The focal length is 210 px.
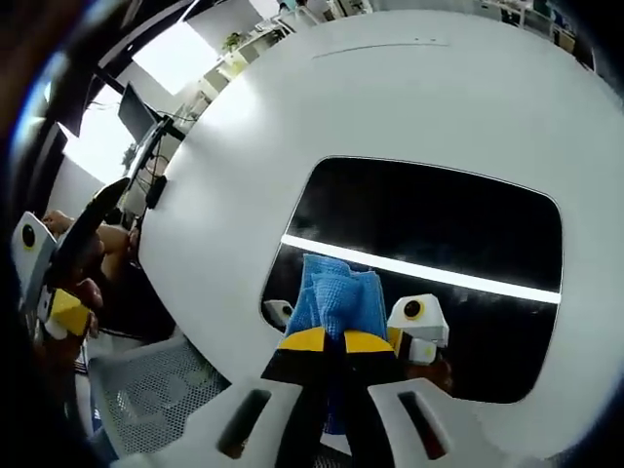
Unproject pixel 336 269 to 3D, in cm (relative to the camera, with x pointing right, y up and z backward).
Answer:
(0.9, -1.9, -12.0)

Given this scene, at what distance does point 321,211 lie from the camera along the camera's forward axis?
0.170 metres

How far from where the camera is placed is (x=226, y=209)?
0.767 ft

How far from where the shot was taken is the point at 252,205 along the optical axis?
0.703 feet

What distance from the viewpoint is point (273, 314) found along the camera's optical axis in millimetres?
157

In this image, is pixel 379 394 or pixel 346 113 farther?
pixel 346 113

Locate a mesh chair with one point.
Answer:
(146, 400)

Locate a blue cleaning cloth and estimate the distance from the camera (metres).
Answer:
(336, 297), 0.103 metres

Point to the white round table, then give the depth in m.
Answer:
(390, 97), 0.189 m

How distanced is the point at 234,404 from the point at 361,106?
26.8 cm

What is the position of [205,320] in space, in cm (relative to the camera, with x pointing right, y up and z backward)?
(-13.2, -9.3, -19.1)

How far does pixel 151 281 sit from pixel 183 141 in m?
0.480

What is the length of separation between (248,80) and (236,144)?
1.208ft

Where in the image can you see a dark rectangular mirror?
(429, 234)

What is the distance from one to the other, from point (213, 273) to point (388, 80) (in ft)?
1.076

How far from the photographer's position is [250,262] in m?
0.188

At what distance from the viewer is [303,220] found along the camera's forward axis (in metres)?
0.174

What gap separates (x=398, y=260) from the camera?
13.0 centimetres

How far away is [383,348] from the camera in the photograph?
0.082 m

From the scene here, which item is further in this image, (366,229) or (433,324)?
(366,229)

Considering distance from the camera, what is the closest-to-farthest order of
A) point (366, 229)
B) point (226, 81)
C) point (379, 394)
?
point (379, 394) → point (366, 229) → point (226, 81)
